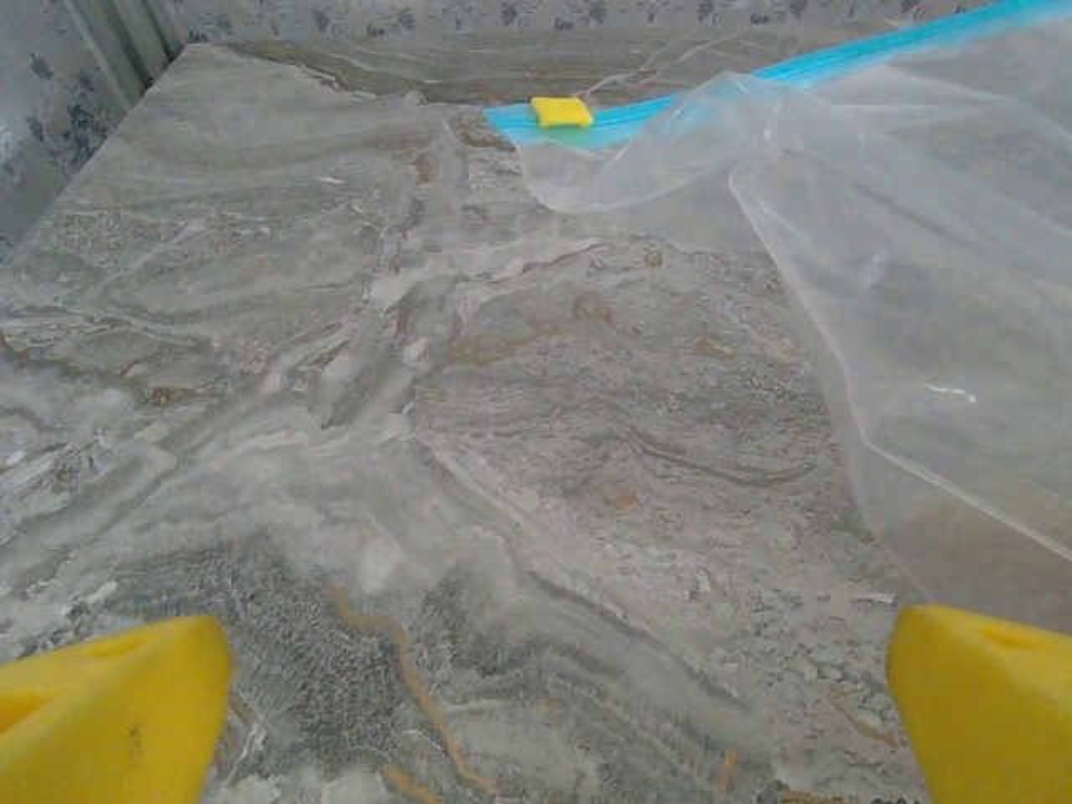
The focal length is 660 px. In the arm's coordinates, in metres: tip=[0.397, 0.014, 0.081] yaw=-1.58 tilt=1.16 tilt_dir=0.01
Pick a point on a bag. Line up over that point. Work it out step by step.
Bag: pixel (913, 285)
Spot straight below the gripper: (563, 757)
Offset right in the image ≈ 0.123 m
Offset up in the image ≈ 0.143 m
Image right, in the arm's axes = (cos(yaw), sin(yaw)) = (cos(-1.58), sin(-1.58)) = (-0.009, -1.000)
Image up, in the arm's axes = (-sin(yaw), cos(yaw)) = (1.000, -0.009)
Move = offset right × image right + offset up × image up = 0.123 × (-0.009, -1.000) + 0.143 × (1.000, -0.009) = (0.142, -0.124) m
New position = tip + move = (0.397, 0.014) + (0.142, -0.124) = (0.539, -0.110) m
Length of the move = √(0.142² + (-0.124)²) = 0.189 m
Already lined up (within 0.02 m)? 0.189 ≥ 0.02, so no
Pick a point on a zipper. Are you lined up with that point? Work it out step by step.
Zipper: pixel (786, 71)
Spot straight below the gripper: (563, 757)
Offset right in the image ≈ 0.111 m
Offset up in the image ≈ 0.291 m
Image right, in the arm's axes = (cos(yaw), sin(yaw)) = (cos(-1.58), sin(-1.58)) = (-0.009, -1.000)
Image up, in the arm's axes = (-sin(yaw), cos(yaw)) = (1.000, -0.009)
Move = offset right × image right + offset up × image up = 0.111 × (-0.009, -1.000) + 0.291 × (1.000, -0.009) = (0.290, -0.114) m
New position = tip + move = (0.397, 0.014) + (0.290, -0.114) = (0.687, -0.100) m
Length of the move = √(0.290² + (-0.114)²) = 0.312 m
Lined up (within 0.02 m)? 0.312 ≥ 0.02, so no
